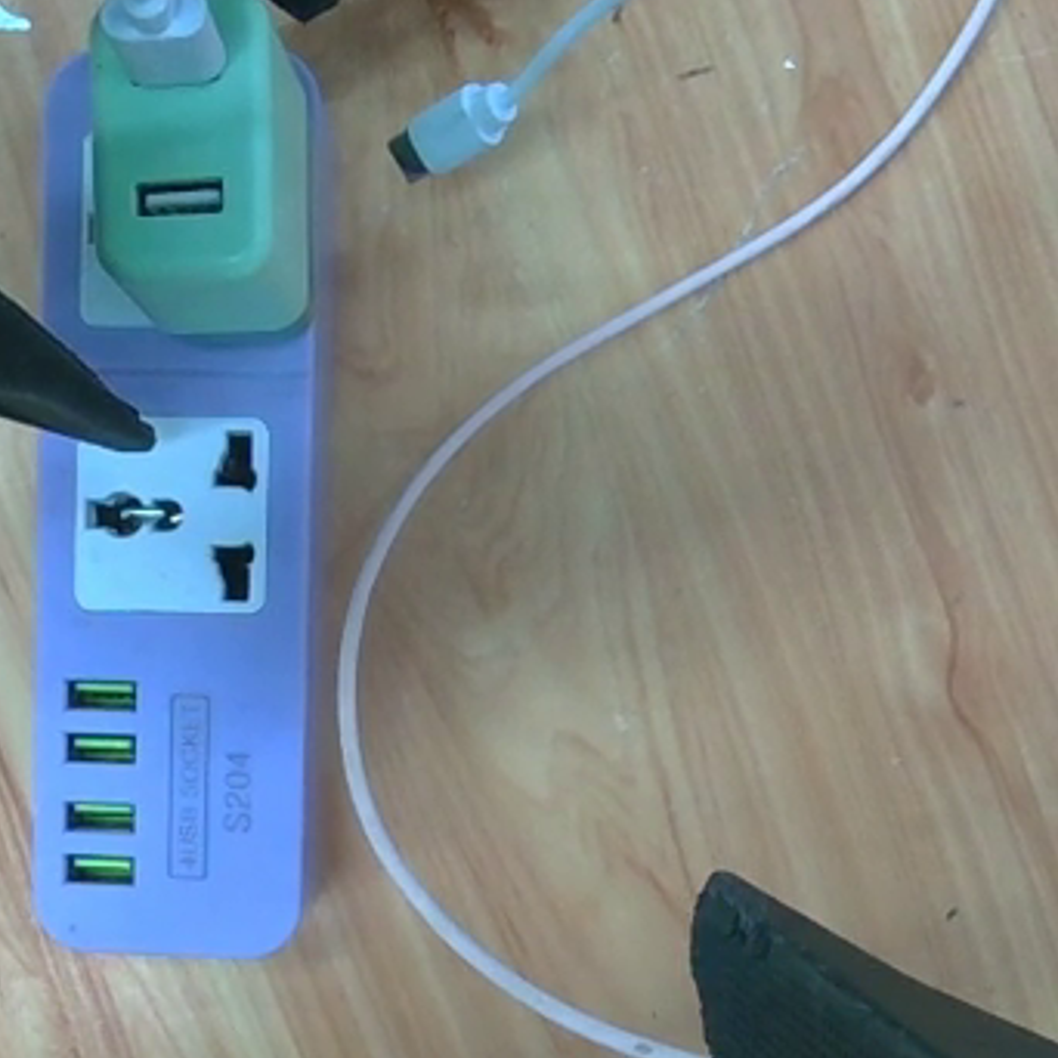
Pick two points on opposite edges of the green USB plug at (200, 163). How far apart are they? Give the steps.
Physical span ≈ 3.0 cm
Edge pixels: (93, 166), (303, 162)
Span in pixels = √((303 − 93)² + (166 − 162)²) = 210 px
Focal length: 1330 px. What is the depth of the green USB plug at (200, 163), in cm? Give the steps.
Distance = focal length × physical span / span in pixels = 1330 × 3.0 / 210 = 19.0 cm
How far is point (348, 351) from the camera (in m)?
0.26
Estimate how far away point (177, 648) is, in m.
0.23
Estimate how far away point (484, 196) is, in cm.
25.3
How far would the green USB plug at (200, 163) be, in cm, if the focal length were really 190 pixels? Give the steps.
Distance = focal length × physical span / span in pixels = 190 × 3.0 / 210 = 2.7 cm
